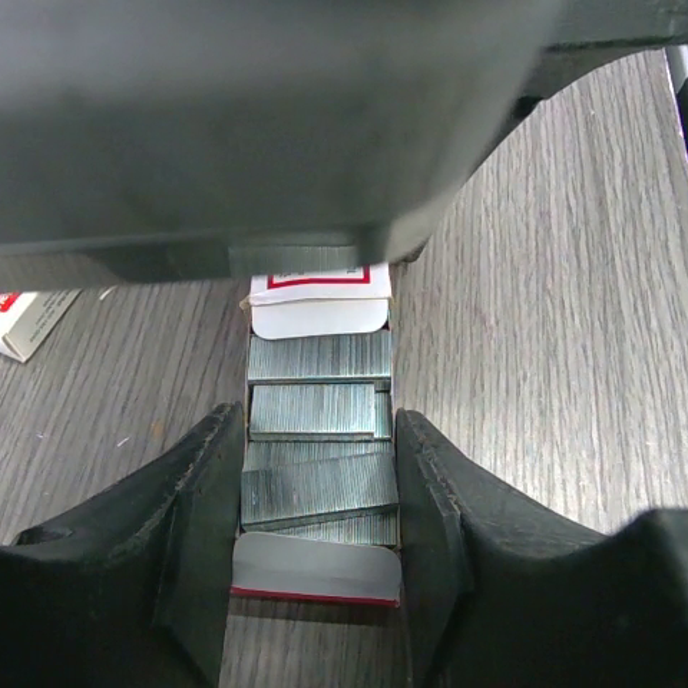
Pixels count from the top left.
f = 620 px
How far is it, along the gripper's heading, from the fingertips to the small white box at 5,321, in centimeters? 2.3 cm
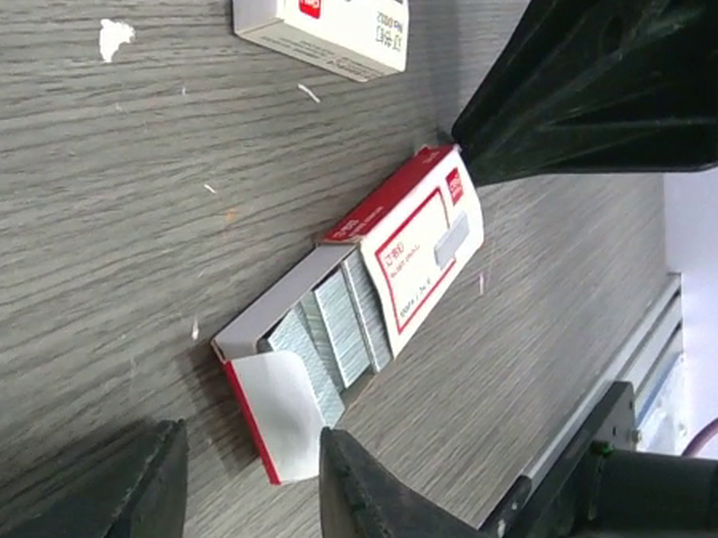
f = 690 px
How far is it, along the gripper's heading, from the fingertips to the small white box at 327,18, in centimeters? 8.5 cm
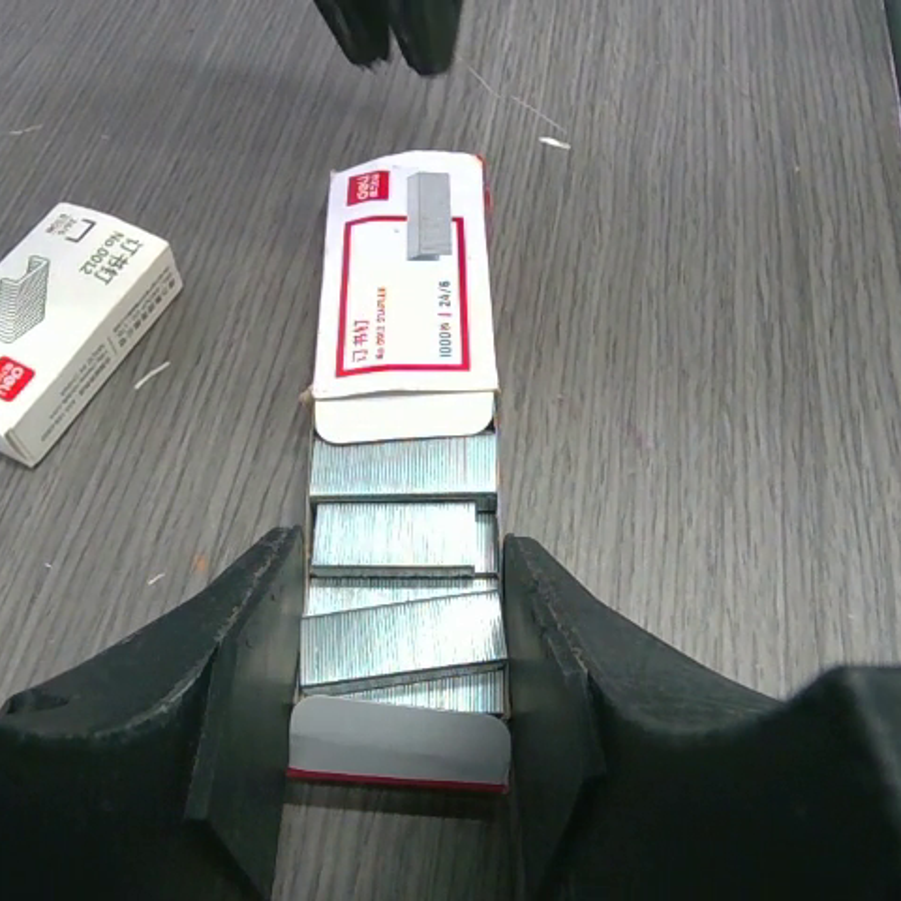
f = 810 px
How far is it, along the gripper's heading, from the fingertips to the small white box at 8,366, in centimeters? 3.4 cm
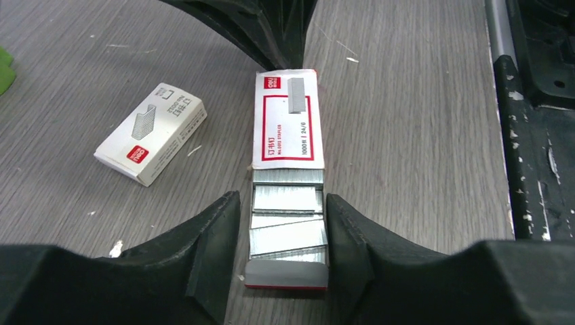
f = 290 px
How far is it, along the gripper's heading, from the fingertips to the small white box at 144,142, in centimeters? 2.5 cm
